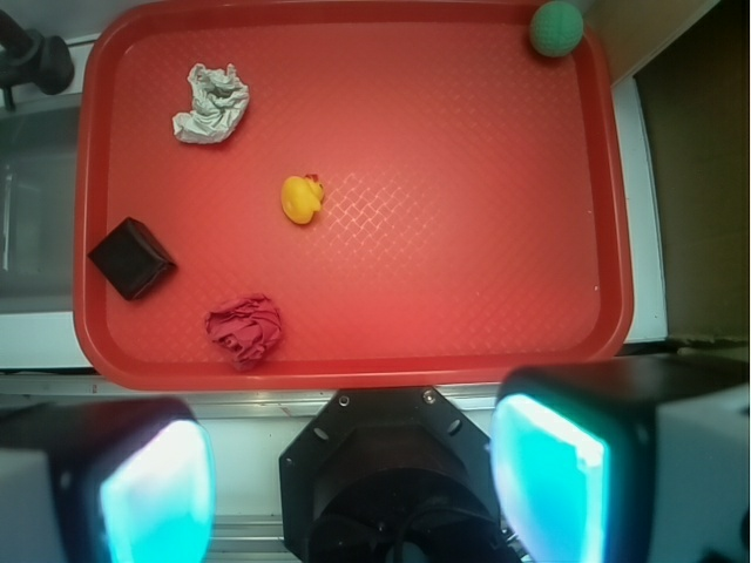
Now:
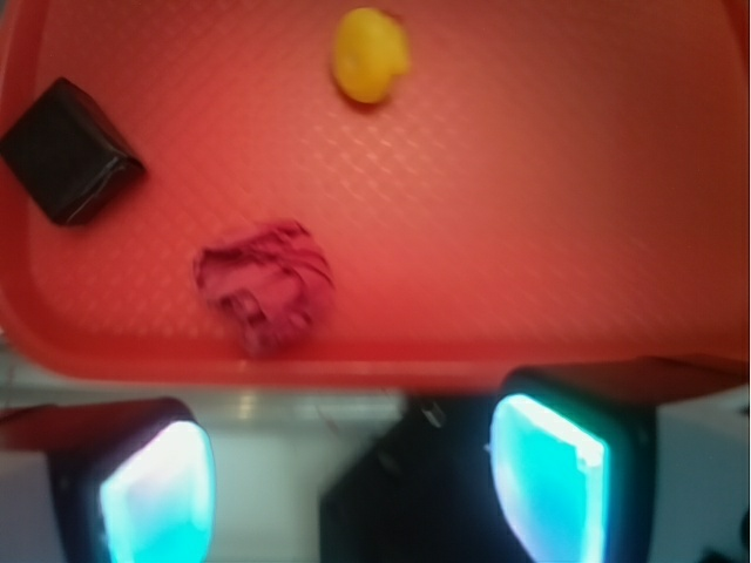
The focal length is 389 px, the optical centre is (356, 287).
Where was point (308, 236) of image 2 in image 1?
[269, 301]
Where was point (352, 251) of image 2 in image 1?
[297, 309]
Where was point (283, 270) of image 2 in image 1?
[252, 322]
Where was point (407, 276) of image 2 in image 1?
[330, 322]
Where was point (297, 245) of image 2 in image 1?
[261, 307]
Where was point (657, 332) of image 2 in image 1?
[494, 350]
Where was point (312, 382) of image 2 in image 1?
[274, 387]
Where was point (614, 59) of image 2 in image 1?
[453, 183]
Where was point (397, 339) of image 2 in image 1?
[326, 360]
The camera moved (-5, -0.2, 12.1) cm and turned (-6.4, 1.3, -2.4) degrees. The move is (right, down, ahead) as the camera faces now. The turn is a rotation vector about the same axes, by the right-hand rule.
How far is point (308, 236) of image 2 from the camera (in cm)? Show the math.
Same point in image 1: (269, 301)
Lens distortion: small
Without the rotation = (269, 301) rotated by (6.4, -1.3, 2.4) degrees = (260, 254)
Shift in x = 260 - 308 = -48 px
Pixels from centre = 260 - 356 = -96 px
Depth = (focal length * move right - pixels from centre * move ahead) / shift = (389 * (-5) - (-96) * 12.1) / (-48) = (-1945 - (-1161.6)) / (-48) = -783.4 / (-48) = 16.3 cm
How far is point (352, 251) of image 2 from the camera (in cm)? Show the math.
Same point in image 1: (297, 309)
Lens distortion: small
Without the rotation = (297, 309) rotated by (6.4, -1.3, 2.4) degrees = (288, 263)
Shift in x = 288 - 352 = -64 px
Pixels from centre = 288 - 356 = -68 px
Depth = (focal length * move right - pixels from centre * move ahead) / shift = (389 * (-5) - (-68) * 12.1) / (-64) = (-1945 - (-822.8)) / (-64) = -1122.2 / (-64) = 17.5 cm
